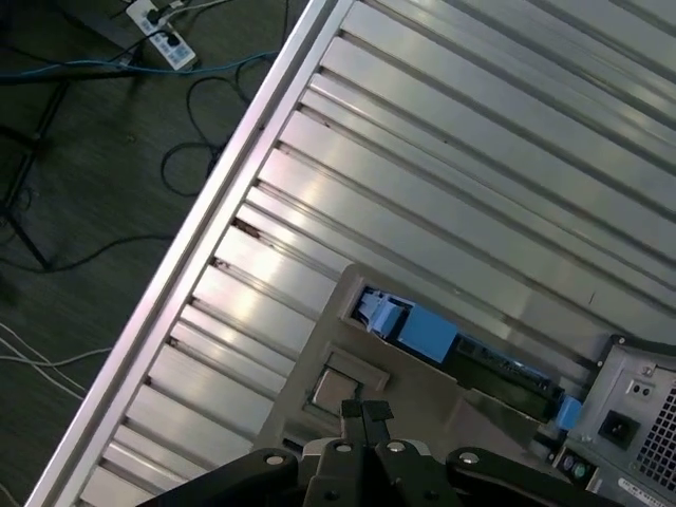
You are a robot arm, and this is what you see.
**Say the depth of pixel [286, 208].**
~379 mm

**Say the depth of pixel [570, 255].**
~384 mm

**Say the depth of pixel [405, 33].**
~388 mm

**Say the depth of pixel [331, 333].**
~365 mm

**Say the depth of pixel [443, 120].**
~386 mm

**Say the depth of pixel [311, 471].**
~112 mm

